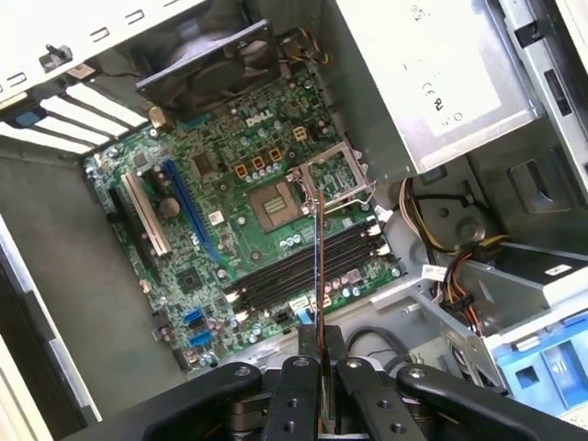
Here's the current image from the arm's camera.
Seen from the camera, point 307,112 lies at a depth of 35.2 cm.
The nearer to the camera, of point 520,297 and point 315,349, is point 315,349.
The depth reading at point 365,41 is 21.0 cm.
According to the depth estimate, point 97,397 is 25.5 cm from the camera.
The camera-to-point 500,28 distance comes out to 20.6 cm.
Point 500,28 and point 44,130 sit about 32.6 cm from each other.
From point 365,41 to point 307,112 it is 14.5 cm.
